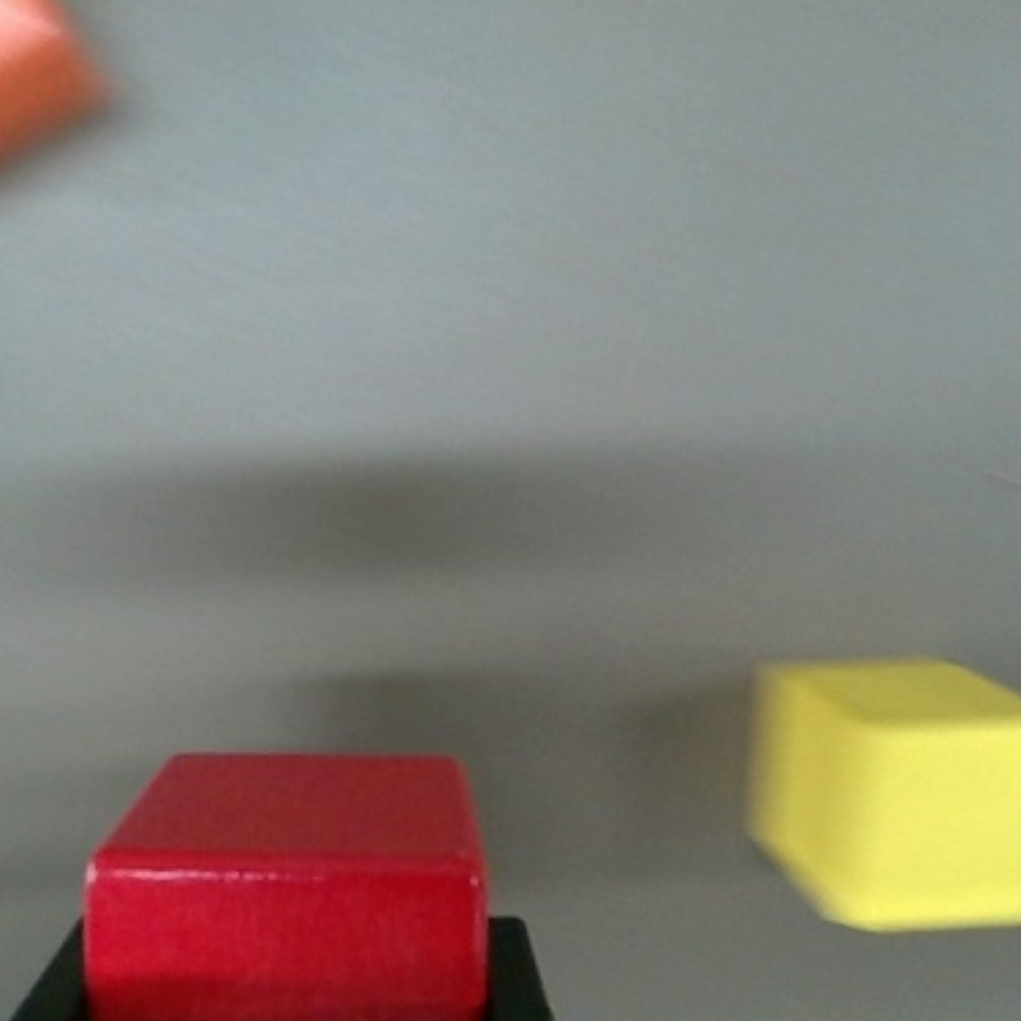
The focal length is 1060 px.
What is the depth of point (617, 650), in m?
0.271
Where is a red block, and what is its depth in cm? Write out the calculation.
Location: (286, 908)
Opposite edges: (88, 984), (484, 984)
Apparent size = 484 - 88 = 396 px
Real size: about 5.2 cm
Depth = focal length * real size / apparent size = 1060 * 5.2 / 396 = 13.9 cm
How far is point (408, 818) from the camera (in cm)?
15.2
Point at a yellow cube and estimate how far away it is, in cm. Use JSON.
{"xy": [919, 794], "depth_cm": 23.3}
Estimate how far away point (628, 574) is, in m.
0.266
